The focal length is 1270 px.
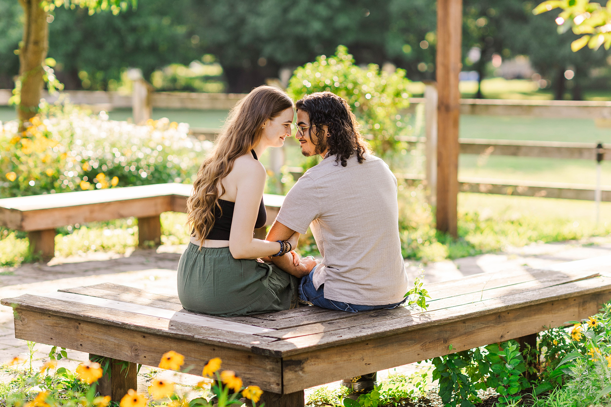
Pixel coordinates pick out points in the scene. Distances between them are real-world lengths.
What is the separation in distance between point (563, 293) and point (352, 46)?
2210 inches

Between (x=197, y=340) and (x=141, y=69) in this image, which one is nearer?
(x=197, y=340)

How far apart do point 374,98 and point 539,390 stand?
7.50 metres

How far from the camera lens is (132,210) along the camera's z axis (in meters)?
11.6

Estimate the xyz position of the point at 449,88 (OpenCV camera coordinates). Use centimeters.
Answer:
(140, -112, 1231)

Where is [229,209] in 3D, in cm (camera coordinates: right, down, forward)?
(-32, 3, 536)

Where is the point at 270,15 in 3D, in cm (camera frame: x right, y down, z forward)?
(-155, -835, 5609)

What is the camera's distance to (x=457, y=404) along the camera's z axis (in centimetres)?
578

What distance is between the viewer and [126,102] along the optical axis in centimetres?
2520

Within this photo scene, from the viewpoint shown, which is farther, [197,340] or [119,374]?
[119,374]

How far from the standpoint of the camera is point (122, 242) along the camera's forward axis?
1269 centimetres

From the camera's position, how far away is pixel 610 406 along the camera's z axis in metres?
4.40

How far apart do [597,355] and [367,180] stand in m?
1.16

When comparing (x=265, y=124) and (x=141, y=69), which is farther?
(x=141, y=69)

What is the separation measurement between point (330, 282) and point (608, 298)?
1.83m

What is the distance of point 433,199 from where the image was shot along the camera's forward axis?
1483 centimetres

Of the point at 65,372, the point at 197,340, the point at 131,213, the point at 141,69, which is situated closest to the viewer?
the point at 197,340

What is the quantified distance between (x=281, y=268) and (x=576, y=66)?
57193 mm

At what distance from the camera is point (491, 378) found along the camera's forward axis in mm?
5648

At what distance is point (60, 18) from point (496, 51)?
78.6 ft

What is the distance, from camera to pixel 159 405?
17.6 feet

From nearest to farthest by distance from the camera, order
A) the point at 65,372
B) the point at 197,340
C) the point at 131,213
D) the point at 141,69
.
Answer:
1. the point at 197,340
2. the point at 65,372
3. the point at 131,213
4. the point at 141,69

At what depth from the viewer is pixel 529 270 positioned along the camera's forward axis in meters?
7.01
